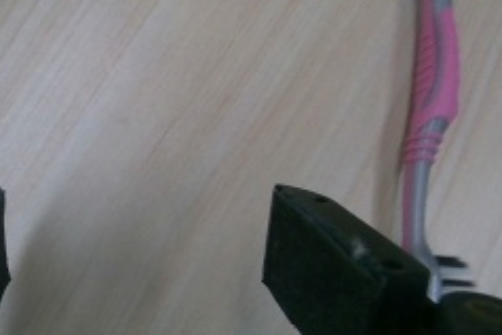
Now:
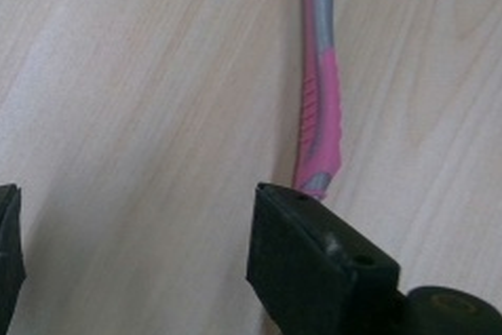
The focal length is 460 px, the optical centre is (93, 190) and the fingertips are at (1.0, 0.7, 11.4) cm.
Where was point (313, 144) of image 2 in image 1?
[430, 92]
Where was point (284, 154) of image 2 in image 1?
[396, 105]
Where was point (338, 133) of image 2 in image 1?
[456, 82]
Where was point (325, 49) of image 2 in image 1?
[443, 8]
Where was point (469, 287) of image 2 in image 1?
out of view
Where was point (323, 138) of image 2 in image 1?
[441, 86]
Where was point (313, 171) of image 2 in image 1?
[430, 116]
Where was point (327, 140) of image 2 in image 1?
[445, 88]
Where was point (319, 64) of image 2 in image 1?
[437, 21]
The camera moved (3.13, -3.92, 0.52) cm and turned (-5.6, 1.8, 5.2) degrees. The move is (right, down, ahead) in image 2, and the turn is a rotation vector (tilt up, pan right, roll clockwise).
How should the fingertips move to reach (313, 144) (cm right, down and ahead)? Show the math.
Match in image 1: (430, 92)
Lens distortion: small
With the camera's turn undone = (430, 92) rotated by (5.6, -1.8, -5.2) degrees = (405, 17)
Disparity in y = 17 − 144 = -127 px
Pixels from centre = 17 − 190 = -173 px
Depth = (focal length × move down − pixels from centre × move ahead) ÷ disparity = (460 × (-3.92) − (-173) × 0.52) ÷ (-127) = (-1803.2 − (-89.96)) ÷ (-127) = -1713.24 ÷ (-127) = 13.5 cm
Right of the camera = (x − centre x) × depth ÷ focal length = (313 − 93) × 13.5 ÷ 460 = 6.5 cm
Down from the camera = (y − centre y) × depth ÷ focal length = (144 − 190) × 13.5 ÷ 460 = -1.4 cm
Offset = (right, down, depth) − fingertips = (6.5, -1.4, 13.5) − (1.0, 0.7, 11.4) = (5.5, -2.1, 2.1) cm
Between the fingers? no
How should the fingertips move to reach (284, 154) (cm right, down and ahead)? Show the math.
Match in image 1: (396, 105)
Lens distortion: small
With the camera's turn undone = (396, 105) rotated by (5.6, -1.8, -5.2) degrees = (372, 33)
Disparity in y = 33 − 154 = -121 px
Pixels from centre = 33 − 190 = -157 px
Depth = (focal length × move down − pixels from centre × move ahead) ÷ disparity = (460 × (-3.92) − (-157) × 0.52) ÷ (-121) = (-1803.2 − (-81.64)) ÷ (-121) = -1721.56 ÷ (-121) = 14.2 cm
Right of the camera = (x − centre x) × depth ÷ focal length = (284 − 93) × 14.2 ÷ 460 = 5.9 cm
Down from the camera = (y − centre y) × depth ÷ focal length = (154 − 190) × 14.2 ÷ 460 = -1.1 cm
Offset = (right, down, depth) − fingertips = (5.9, -1.1, 14.2) − (1.0, 0.7, 11.4) = (4.9, -1.8, 2.8) cm
Between the fingers? no
